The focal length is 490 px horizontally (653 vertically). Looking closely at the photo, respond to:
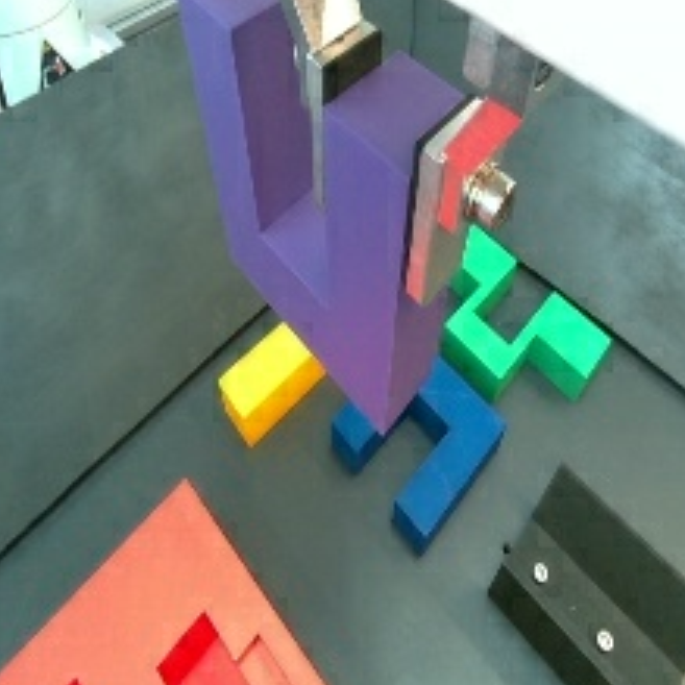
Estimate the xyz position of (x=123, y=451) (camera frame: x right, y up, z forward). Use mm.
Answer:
(-183, -69, 414)

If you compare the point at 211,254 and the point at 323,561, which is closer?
the point at 323,561

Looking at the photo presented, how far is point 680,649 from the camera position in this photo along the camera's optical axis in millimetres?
324

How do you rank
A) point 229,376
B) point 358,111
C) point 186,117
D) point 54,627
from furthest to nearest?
point 186,117 → point 229,376 → point 54,627 → point 358,111

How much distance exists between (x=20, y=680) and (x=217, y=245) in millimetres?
277

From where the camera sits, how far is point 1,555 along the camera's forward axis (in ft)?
1.23

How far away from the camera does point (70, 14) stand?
479 mm

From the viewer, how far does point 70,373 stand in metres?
0.39

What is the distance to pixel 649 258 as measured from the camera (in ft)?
1.38

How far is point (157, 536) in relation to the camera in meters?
0.32

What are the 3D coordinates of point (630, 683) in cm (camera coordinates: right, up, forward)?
(19.1, -17.0, 32.2)

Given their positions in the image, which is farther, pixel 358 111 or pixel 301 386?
pixel 301 386

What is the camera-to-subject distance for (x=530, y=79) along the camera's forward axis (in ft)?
0.33

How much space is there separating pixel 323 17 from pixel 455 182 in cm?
5.2

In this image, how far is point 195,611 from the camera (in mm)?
303

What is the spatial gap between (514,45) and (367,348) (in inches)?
3.79

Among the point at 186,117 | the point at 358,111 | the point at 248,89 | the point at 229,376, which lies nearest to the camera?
the point at 358,111

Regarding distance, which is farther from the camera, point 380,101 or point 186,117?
point 186,117

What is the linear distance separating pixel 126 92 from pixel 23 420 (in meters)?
0.21

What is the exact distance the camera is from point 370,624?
0.35m

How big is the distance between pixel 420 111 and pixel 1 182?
36.0 centimetres

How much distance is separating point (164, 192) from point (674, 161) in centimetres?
42.5

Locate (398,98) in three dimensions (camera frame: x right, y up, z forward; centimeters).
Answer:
(1.6, 5.1, 13.5)
